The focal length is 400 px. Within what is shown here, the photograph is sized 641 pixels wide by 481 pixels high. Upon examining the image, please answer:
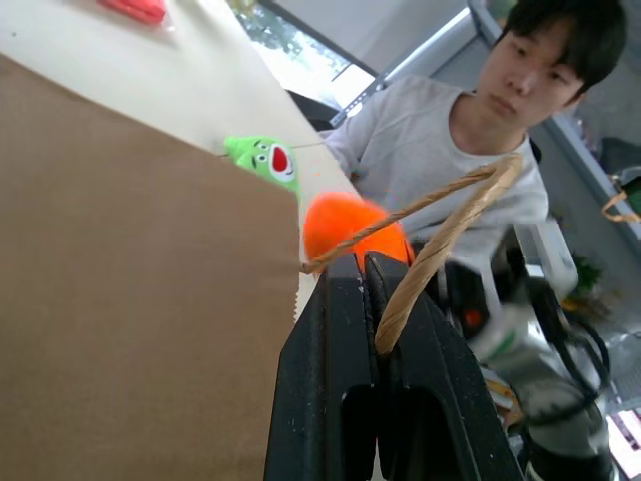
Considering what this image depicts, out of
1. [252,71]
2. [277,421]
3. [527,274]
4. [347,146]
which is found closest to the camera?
[277,421]

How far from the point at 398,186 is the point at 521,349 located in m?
0.620

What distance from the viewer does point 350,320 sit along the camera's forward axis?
0.217ft

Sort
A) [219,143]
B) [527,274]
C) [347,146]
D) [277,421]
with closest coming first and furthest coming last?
[277,421] → [527,274] → [219,143] → [347,146]

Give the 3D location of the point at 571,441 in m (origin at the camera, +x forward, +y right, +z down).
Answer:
(0.314, 0.202, 0.162)

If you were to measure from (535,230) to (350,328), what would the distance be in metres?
0.221

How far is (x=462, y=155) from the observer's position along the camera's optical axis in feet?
2.536

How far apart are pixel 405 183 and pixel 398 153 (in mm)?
68

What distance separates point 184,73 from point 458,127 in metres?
0.536

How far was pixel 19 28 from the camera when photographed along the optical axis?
30.7 cm

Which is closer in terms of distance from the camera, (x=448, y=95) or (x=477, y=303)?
(x=477, y=303)

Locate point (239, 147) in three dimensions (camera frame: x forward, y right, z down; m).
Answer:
(0.421, -0.086, -0.099)

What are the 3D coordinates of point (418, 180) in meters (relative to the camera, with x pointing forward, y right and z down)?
(0.823, 0.203, -0.125)

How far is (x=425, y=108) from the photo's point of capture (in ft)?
2.664

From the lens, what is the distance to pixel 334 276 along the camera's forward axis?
0.255 ft

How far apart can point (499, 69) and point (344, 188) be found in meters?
0.326

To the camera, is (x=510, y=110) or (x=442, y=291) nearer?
(x=442, y=291)

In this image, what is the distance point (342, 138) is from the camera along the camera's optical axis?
932mm

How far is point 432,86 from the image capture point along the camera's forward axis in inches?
32.25

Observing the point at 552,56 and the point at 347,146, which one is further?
the point at 347,146

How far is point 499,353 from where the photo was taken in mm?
268

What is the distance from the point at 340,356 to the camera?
6.0 cm

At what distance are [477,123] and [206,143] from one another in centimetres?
54.1
